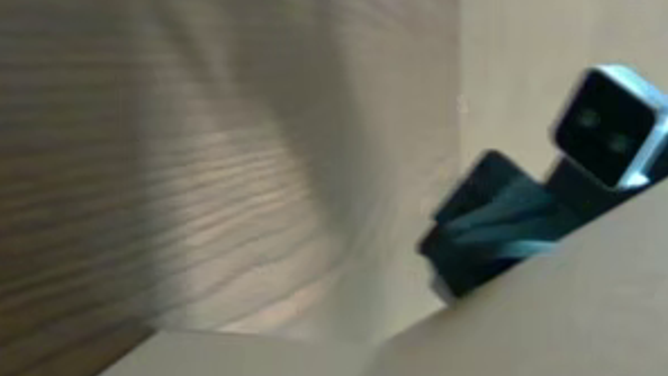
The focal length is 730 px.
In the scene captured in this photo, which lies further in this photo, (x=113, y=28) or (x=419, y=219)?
(x=419, y=219)

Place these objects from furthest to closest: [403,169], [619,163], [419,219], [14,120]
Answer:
[419,219] → [403,169] → [619,163] → [14,120]

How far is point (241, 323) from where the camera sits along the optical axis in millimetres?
397

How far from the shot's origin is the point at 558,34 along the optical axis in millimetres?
908

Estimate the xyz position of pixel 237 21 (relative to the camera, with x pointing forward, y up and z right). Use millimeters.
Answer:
(375, 84, -48)

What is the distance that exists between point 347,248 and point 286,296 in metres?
0.118

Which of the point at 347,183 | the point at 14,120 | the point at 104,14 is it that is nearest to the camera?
the point at 14,120

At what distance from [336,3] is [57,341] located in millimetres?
328

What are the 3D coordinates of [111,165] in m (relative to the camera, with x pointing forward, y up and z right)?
(0.282, 0.009, -0.082)

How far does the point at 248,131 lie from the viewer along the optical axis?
39.2cm

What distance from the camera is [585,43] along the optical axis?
0.899 m

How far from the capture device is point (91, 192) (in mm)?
272

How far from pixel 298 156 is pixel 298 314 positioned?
100mm

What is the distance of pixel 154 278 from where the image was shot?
31.4cm

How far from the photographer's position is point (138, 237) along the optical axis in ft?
0.991

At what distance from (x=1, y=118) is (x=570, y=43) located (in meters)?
0.802

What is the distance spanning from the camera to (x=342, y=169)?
54.9 cm

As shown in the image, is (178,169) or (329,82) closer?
(178,169)

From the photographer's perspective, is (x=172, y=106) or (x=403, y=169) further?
(x=403, y=169)

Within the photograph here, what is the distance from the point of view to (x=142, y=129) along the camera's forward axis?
300 millimetres

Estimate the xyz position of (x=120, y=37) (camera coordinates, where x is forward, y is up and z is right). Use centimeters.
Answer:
(28.5, 5.7, -8.0)

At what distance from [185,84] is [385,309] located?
40.4 cm

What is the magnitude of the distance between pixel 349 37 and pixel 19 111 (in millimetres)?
338
